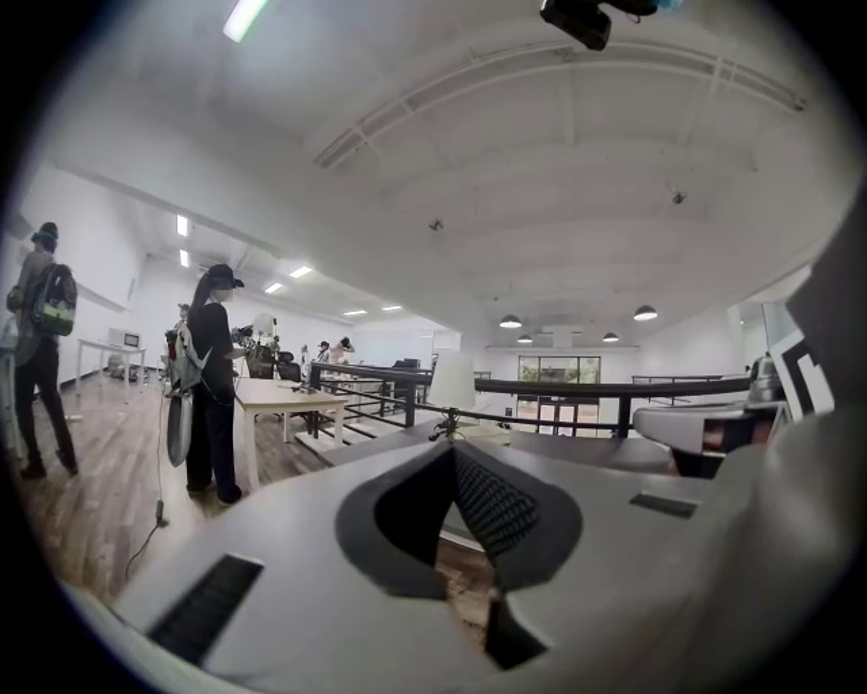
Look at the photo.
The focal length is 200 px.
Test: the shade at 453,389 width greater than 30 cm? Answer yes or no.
No

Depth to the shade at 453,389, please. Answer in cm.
The distance from the camera to the shade at 453,389 is 61.9 cm.

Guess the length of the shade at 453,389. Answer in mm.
A ruler laid along the shade at 453,389 would read about 175 mm.

